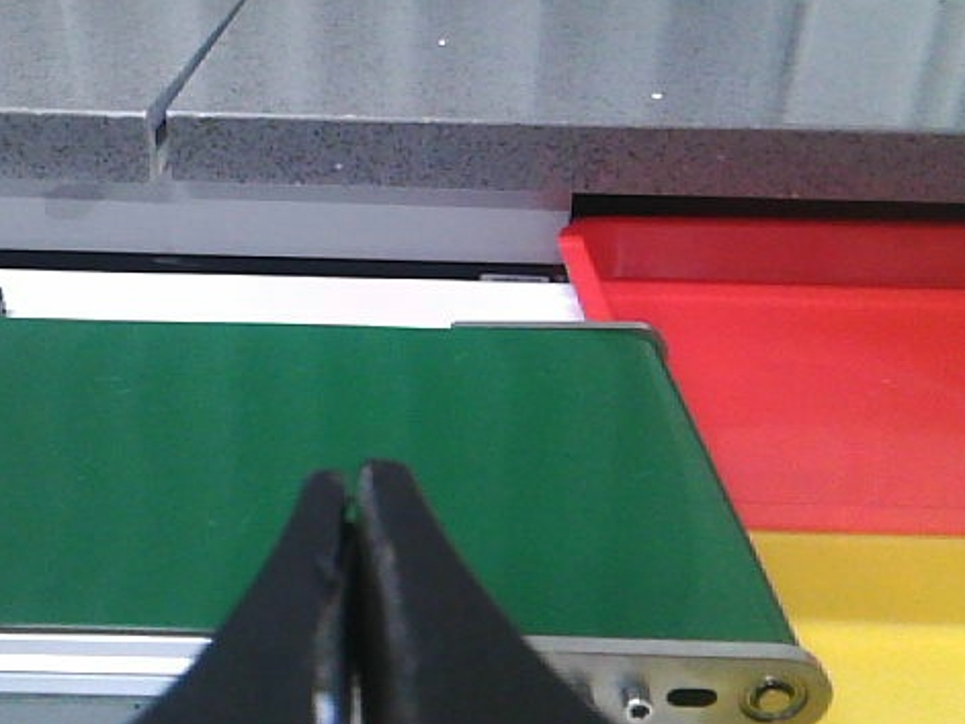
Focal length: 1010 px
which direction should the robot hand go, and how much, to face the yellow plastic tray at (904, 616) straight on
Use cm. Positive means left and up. -17.8, -15.3
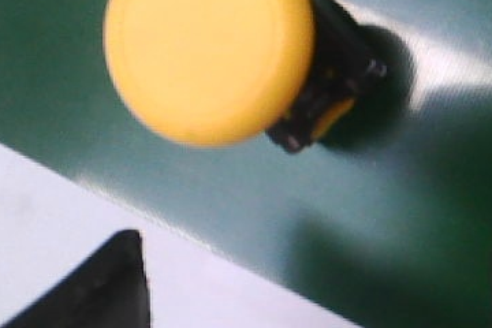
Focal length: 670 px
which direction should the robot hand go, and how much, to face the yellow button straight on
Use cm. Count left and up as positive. +2.1, +4.2
